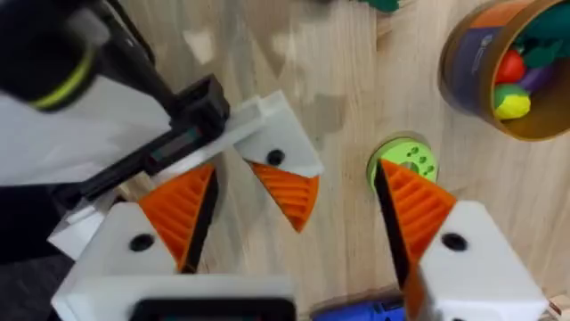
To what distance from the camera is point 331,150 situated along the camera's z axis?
0.410 metres

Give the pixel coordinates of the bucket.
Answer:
(503, 61)

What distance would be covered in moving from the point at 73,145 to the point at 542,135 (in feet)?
1.335

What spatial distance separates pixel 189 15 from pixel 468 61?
28.3cm

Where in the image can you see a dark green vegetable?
(384, 4)

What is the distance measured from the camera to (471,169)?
0.458 m

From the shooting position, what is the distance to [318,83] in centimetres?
37.1

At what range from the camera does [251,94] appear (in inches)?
14.34

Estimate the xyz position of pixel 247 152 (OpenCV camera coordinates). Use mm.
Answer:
(-25, -1, 196)

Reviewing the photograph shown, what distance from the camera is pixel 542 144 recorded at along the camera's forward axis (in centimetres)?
45.9

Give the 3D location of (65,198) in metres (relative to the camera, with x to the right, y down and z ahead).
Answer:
(-0.125, 0.024, 0.182)

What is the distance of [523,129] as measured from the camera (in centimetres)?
34.8

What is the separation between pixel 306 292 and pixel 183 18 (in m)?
0.415

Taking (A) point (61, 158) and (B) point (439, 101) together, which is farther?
(B) point (439, 101)

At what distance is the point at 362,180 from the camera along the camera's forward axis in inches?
17.16

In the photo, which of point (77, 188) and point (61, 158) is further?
point (77, 188)

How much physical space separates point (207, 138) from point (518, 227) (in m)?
0.552

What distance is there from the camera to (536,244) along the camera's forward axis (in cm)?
54.4

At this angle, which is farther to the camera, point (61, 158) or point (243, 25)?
point (243, 25)
